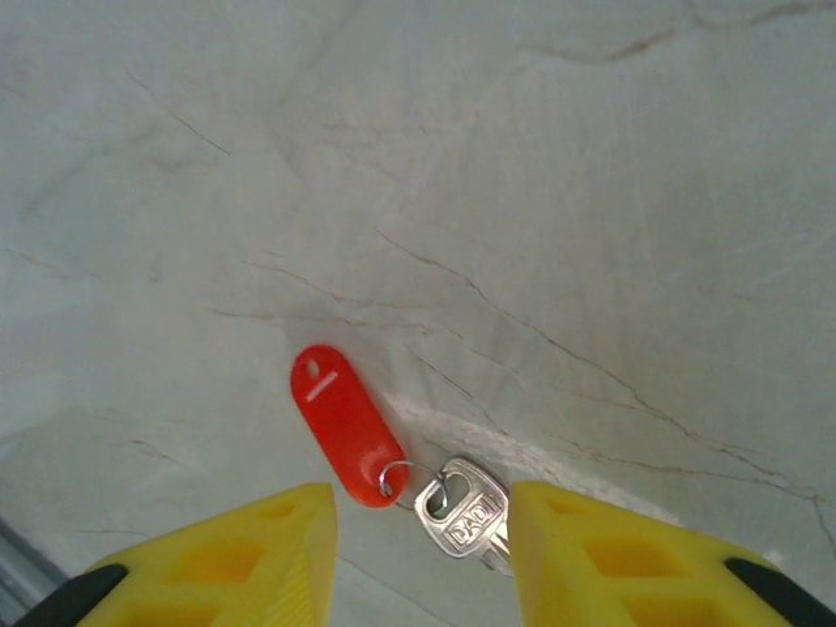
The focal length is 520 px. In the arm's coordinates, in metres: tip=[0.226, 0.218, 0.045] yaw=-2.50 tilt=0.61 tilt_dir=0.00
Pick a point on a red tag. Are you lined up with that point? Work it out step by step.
Red tag: at (353, 434)
Where the gripper would land if lowered vertically: (489, 447)
Gap right in the image ≈ -0.037 m
Gap up in the image ≈ -0.001 m
Image right, in the arm's axes = (cos(yaw), sin(yaw)) = (cos(-2.50), sin(-2.50)) = (-0.801, -0.598)
Image up, in the arm's axes = (-sin(yaw), cos(yaw)) = (0.598, -0.801)
Move = gap right × image right + gap up × image up = -0.037 × (-0.801, -0.598) + (-0.001) × (0.598, -0.801) = (0.029, 0.023) m
Goal = tip + move = (0.226, 0.218) + (0.029, 0.023) = (0.255, 0.241) m
Distance to move = √(0.029² + 0.023²) = 0.037 m
Lined up (within 0.02 m)? 0.037 ≥ 0.02, so no
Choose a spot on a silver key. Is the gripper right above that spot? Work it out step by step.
Silver key: at (474, 528)
Where the gripper would land if lowered vertically: (489, 447)
Gap right in the image ≈ -0.003 m
Gap up in the image ≈ -0.020 m
Image right, in the arm's axes = (cos(yaw), sin(yaw)) = (cos(-2.50), sin(-2.50)) = (-0.801, -0.598)
Image up, in the arm's axes = (-sin(yaw), cos(yaw)) = (0.598, -0.801)
Move = gap right × image right + gap up × image up = -0.003 × (-0.801, -0.598) + (-0.020) × (0.598, -0.801) = (-0.010, 0.018) m
Goal = tip + move = (0.226, 0.218) + (-0.010, 0.018) = (0.216, 0.236) m
Distance to move = √((-0.010)² + 0.018²) = 0.021 m
Lined up (within 0.02 m)? 0.021 ≥ 0.02, so no
